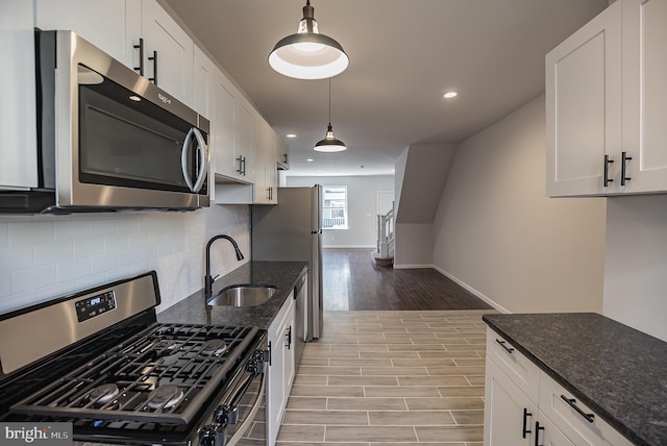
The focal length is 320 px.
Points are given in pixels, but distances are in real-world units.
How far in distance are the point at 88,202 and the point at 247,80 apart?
265cm

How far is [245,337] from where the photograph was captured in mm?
1408

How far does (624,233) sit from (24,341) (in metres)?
2.49

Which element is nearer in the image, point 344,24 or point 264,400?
point 264,400

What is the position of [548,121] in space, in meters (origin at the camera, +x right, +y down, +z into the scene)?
(1.12, -0.53, 1.67)

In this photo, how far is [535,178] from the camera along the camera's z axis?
3688mm

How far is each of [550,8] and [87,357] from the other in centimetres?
304

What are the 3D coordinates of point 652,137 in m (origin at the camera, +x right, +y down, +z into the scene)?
(1.13, -0.30, 1.13)

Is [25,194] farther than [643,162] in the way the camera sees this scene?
No

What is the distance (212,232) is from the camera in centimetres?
252

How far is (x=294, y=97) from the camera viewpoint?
11.7 feet

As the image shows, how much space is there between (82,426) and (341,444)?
5.36ft

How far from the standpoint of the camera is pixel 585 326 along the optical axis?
159 cm

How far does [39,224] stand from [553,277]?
410cm

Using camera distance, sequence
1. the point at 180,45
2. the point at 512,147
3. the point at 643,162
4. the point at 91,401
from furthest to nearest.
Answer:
1. the point at 512,147
2. the point at 180,45
3. the point at 643,162
4. the point at 91,401

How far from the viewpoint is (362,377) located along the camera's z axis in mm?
2805

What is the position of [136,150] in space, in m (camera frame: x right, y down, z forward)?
(-0.64, -0.23, 1.03)

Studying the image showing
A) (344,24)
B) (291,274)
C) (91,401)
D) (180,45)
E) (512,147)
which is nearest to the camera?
(91,401)

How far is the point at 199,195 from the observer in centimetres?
142

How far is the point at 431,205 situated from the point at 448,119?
10.1 ft

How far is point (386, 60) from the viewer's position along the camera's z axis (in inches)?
107

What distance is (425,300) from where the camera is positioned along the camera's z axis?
16.8 ft

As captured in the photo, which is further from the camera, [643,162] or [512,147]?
[512,147]
